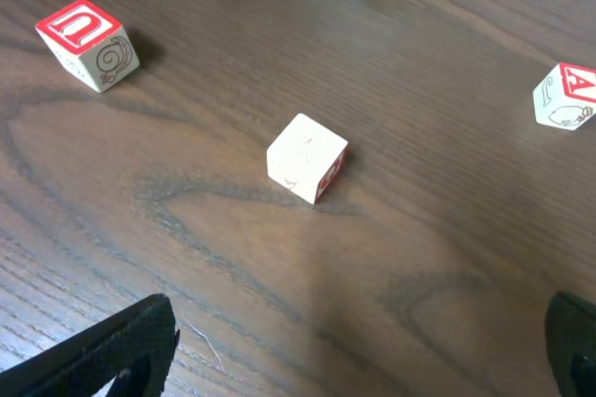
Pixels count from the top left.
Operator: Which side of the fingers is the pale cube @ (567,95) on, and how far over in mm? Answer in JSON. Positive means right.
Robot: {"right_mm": 133}
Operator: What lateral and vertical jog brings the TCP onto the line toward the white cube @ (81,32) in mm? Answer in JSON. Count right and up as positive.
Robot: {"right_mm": -141, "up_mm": 62}
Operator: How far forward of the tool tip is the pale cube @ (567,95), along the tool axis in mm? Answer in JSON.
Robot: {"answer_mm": 170}
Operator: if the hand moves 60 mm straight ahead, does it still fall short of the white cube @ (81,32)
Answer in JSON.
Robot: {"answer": true}
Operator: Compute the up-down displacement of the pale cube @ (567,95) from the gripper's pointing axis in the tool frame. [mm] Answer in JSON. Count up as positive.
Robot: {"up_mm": 23}
